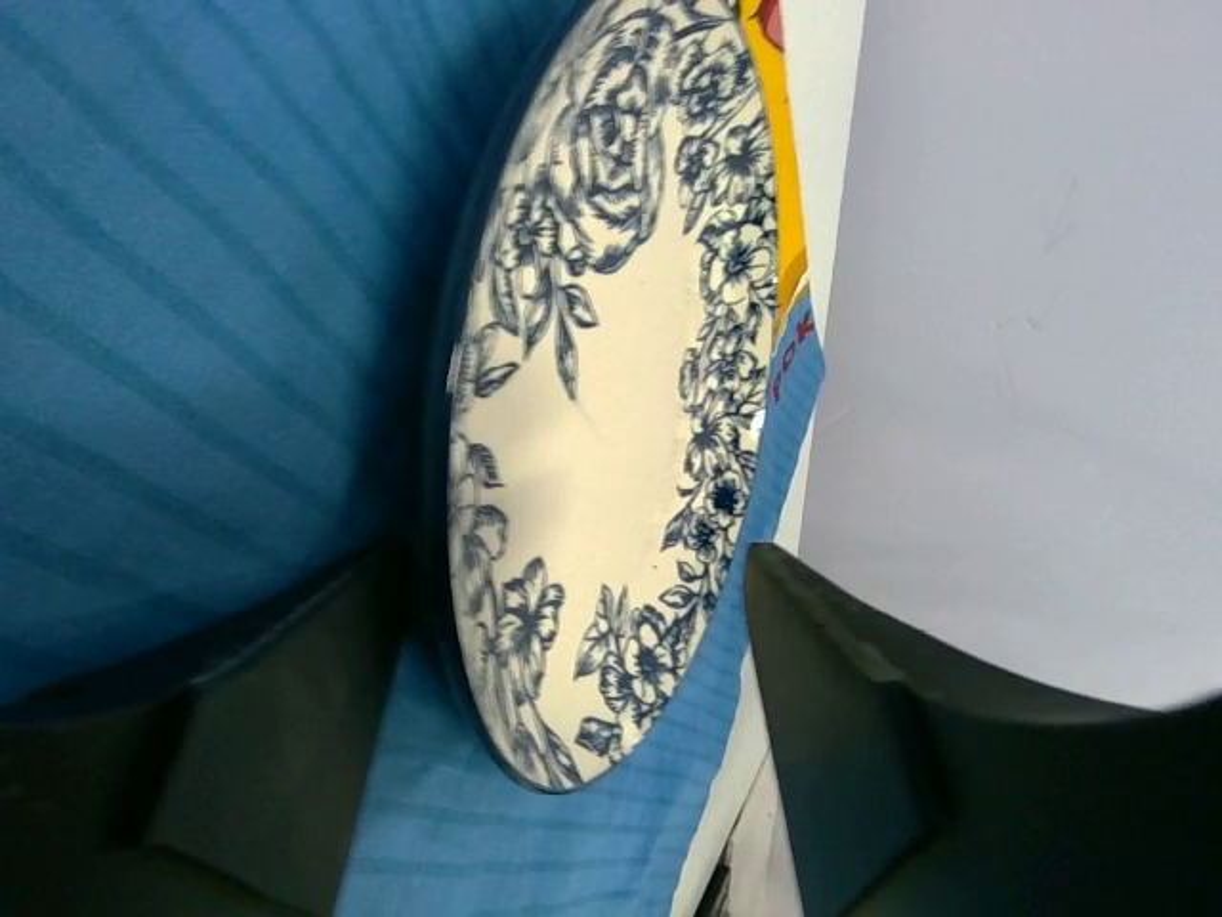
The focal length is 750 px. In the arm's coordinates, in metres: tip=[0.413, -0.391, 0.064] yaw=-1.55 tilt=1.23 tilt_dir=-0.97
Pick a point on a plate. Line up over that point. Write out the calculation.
Plate: at (611, 383)
Spot straight below the gripper: (475, 536)
Gap right in the picture: about 0.071 m
Gap up in the picture: about 0.019 m
Picture right, in the arm's axes = (cos(yaw), sin(yaw)) = (cos(-1.55), sin(-1.55)) = (0.021, -1.000)
Picture up, in the arm's axes = (-sin(yaw), cos(yaw)) = (1.000, 0.021)
Move = gap right * picture right + gap up * picture up = 0.071 * (0.021, -1.000) + 0.019 * (1.000, 0.021) = (0.020, -0.071) m
Target = tip + move = (0.413, -0.391) + (0.020, -0.071) = (0.433, -0.462) m
Distance to move = sqrt(0.020^2 + (-0.071)^2) = 0.074 m
Already lined up (within 0.02 m)? 0.074 >= 0.02, so no
